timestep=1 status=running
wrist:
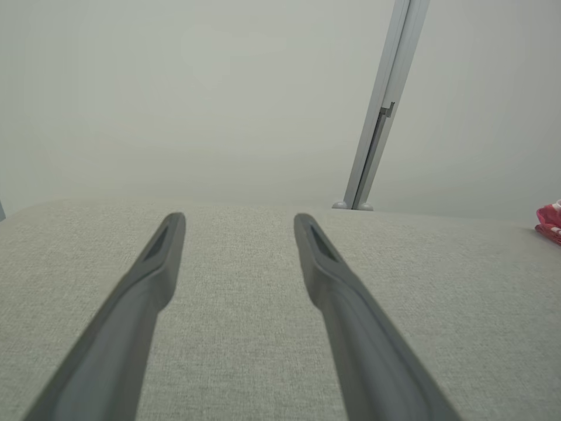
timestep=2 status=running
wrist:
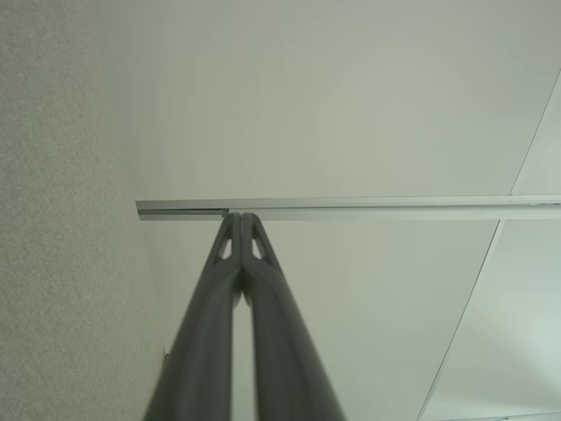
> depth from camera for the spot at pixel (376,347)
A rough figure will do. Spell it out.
Forty inches
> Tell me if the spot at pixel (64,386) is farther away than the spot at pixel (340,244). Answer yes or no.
No
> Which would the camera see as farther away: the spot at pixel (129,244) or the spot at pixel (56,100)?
The spot at pixel (129,244)
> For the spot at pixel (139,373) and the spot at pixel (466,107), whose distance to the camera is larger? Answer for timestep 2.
The spot at pixel (466,107)
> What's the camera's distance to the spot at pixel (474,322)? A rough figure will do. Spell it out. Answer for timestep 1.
Eleven inches
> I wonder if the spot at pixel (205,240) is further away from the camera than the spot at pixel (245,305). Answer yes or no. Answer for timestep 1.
Yes
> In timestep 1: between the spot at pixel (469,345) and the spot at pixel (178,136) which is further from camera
The spot at pixel (178,136)
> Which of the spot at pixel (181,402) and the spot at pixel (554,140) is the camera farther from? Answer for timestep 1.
The spot at pixel (554,140)
